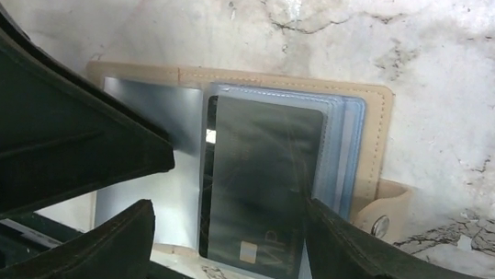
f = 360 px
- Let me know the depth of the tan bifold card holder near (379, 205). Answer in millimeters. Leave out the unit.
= 157
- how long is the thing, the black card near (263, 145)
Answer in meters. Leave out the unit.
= 0.08
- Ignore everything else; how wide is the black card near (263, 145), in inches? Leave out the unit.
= 2
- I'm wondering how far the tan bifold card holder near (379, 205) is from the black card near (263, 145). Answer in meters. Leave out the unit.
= 0.06
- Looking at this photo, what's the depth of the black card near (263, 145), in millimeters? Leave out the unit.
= 166
